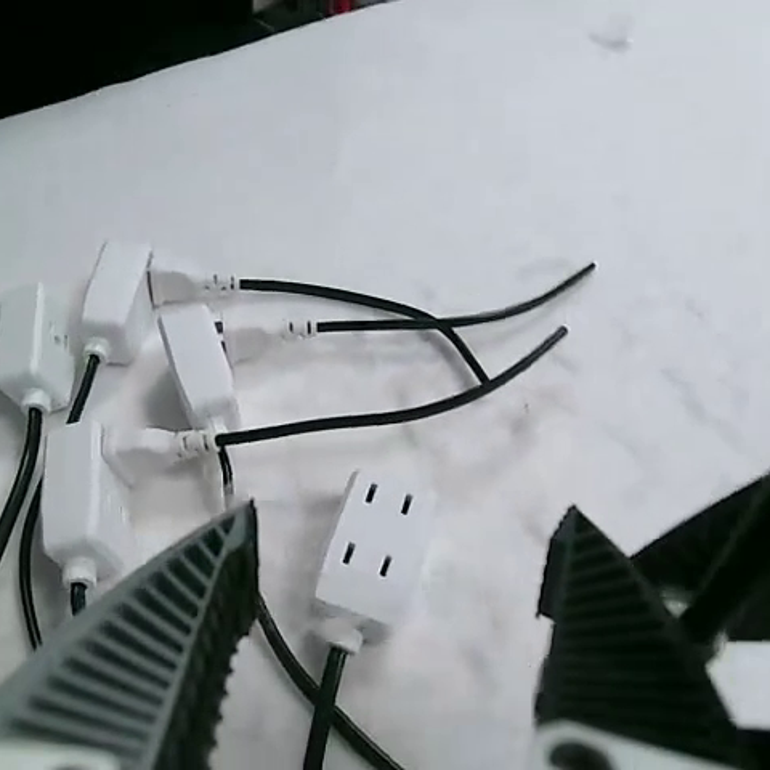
What is the maximum extent of the white plug located at column 369, row 578?
5.3 centimetres
I'm curious how wide the white plug located at column 369, row 578 is.
2.8 centimetres
Compute the depth of the white plug located at column 369, row 578 in camera coordinates.
21.7 centimetres
